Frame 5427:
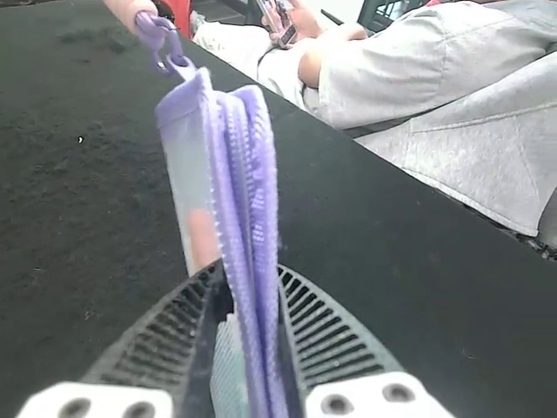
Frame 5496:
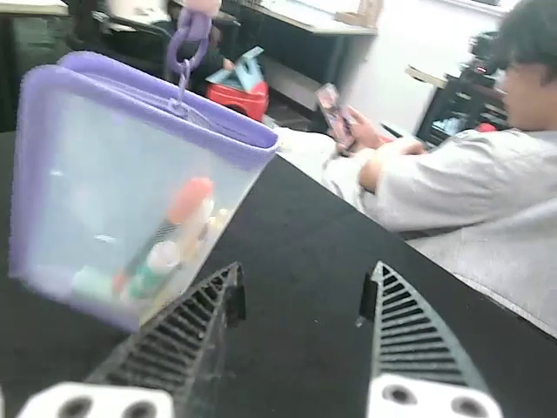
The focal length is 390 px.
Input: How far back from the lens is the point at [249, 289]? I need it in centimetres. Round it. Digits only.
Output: 42
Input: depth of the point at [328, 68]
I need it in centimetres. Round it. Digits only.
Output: 269
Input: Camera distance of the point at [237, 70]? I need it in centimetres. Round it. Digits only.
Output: 193
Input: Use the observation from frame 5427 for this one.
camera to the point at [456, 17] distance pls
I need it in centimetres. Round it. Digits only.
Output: 53
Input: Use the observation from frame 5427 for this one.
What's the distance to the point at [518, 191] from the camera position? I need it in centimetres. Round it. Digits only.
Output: 53
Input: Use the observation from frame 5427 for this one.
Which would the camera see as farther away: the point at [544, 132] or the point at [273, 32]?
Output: point at [273, 32]
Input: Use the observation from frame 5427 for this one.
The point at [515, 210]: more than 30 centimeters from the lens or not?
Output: yes
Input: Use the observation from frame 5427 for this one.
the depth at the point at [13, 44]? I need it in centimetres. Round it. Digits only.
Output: 49
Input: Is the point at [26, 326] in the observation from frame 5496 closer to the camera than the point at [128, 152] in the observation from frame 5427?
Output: yes
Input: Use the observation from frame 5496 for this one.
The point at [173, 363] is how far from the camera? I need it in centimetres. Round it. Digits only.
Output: 9
